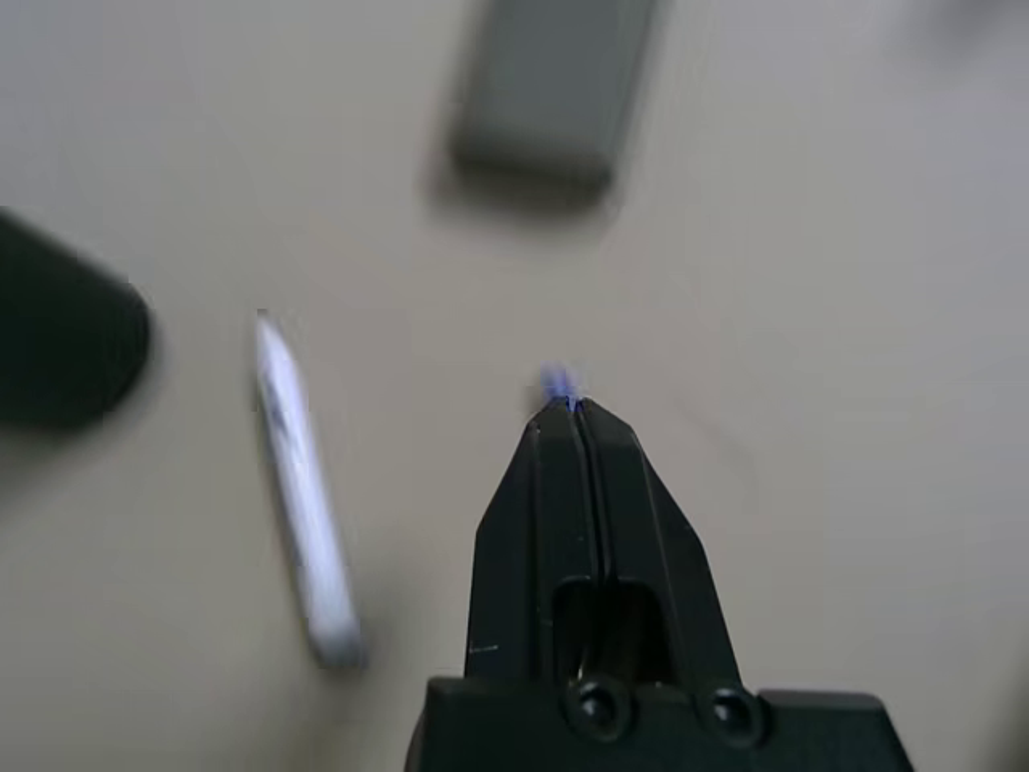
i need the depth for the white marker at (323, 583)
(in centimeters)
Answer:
~20.5 centimeters
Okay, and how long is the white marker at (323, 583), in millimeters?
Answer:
~127 millimeters
